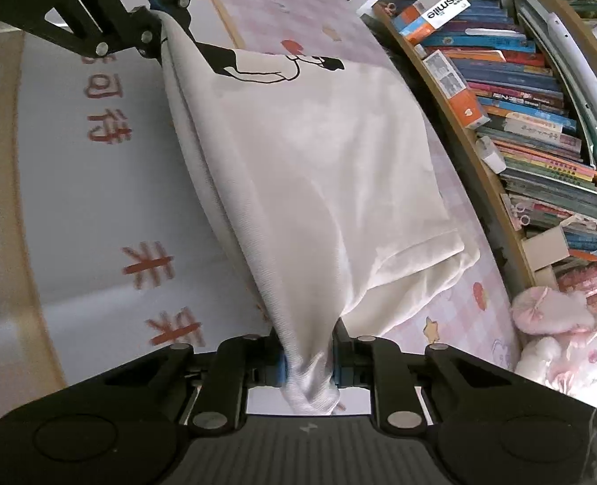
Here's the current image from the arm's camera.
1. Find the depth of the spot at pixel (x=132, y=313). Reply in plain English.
Estimated at 13.0 cm.
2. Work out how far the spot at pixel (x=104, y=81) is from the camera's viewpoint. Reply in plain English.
I'd say 15.8 cm.
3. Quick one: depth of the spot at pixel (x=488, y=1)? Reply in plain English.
Estimated at 41.8 cm.
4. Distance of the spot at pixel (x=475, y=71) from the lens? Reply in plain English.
Somewhere near 47.4 cm.
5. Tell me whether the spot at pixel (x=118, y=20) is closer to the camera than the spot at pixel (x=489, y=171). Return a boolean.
True
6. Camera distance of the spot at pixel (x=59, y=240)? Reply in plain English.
Approximately 11.8 cm.
